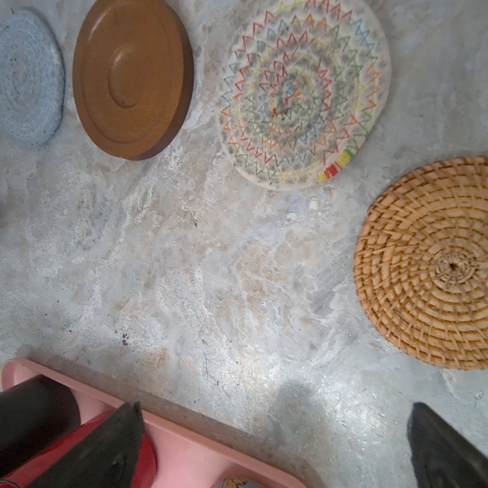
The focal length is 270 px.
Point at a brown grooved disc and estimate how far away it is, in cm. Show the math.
Position in the image: (476, 249)
Edge pixels: (475, 157), (475, 368)
Size in pixels = 368 - 157 = 211 px
Physical size ≈ 10.4 cm
Distance = focal length × physical size / size in pixels = 270 × 10.4 / 211 = 13.3 cm
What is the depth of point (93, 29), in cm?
20.8
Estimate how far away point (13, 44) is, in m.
0.249
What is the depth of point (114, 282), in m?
0.250
